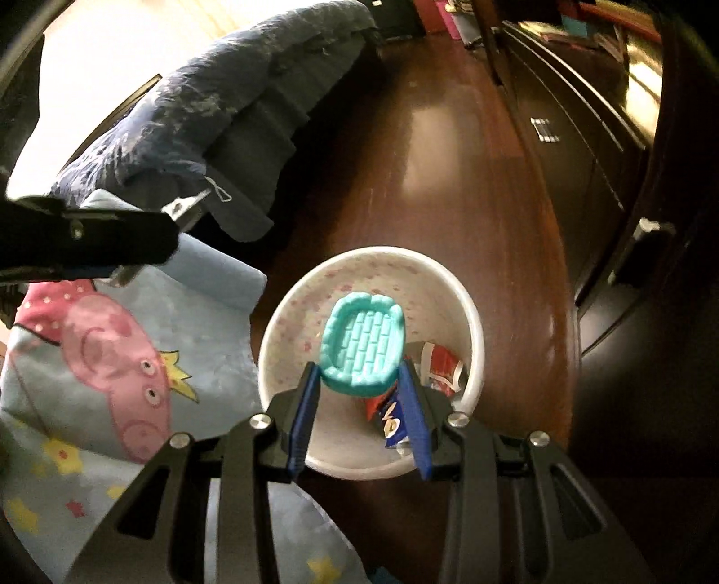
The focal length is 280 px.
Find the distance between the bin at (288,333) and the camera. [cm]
The depth is 30.5 cm.

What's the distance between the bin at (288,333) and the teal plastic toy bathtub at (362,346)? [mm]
approx 192 mm

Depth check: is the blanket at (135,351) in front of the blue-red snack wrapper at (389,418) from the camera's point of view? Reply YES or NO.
YES.

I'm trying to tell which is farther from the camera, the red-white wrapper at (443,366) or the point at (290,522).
the red-white wrapper at (443,366)

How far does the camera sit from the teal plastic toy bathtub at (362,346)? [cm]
I'd estimate 13.3 cm.

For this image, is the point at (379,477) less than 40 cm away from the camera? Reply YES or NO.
YES.

